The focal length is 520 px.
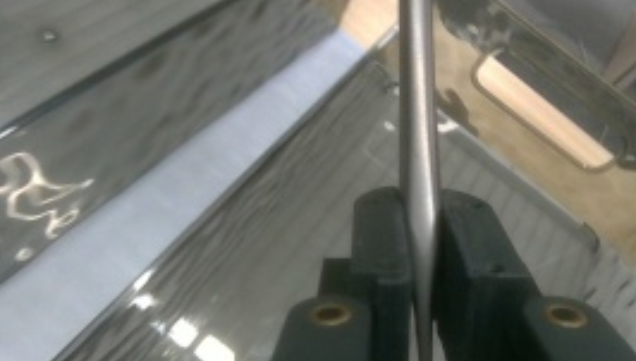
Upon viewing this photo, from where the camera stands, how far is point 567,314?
0.065m

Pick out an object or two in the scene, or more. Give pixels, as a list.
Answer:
- thin metal utensil handle (417,89)

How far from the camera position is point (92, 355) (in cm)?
12.7

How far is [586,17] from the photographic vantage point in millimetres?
1538

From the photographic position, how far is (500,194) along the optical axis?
0.273 m

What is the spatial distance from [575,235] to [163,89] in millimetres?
223

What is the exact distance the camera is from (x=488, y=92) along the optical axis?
10.30 inches

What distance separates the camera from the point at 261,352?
0.201 meters

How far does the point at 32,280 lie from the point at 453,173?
193mm

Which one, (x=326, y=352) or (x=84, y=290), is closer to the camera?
(x=326, y=352)

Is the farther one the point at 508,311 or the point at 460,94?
the point at 460,94

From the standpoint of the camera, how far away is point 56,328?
18.7 centimetres

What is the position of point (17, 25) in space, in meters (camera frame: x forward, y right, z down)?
(0.239, -0.128, -0.067)

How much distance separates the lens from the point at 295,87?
0.268m

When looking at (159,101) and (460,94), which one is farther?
(460,94)

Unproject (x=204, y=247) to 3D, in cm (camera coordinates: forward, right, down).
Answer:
(16.5, -3.5, 2.1)

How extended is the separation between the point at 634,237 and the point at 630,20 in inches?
60.89

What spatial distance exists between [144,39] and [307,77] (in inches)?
3.10
